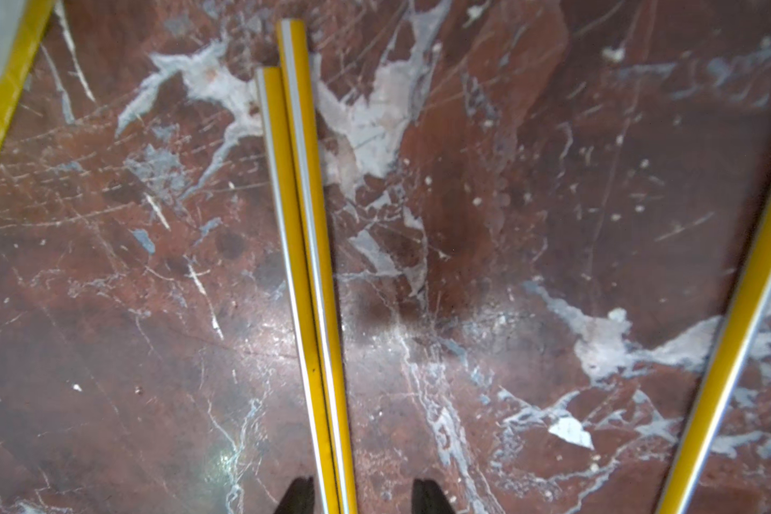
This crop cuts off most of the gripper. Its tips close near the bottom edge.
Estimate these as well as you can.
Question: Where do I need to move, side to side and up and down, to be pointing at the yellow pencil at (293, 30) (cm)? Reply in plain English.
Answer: Just 1.8 cm to the left and 10.1 cm up.

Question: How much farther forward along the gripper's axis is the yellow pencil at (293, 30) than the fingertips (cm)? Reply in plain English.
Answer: The yellow pencil at (293, 30): 4.4 cm.

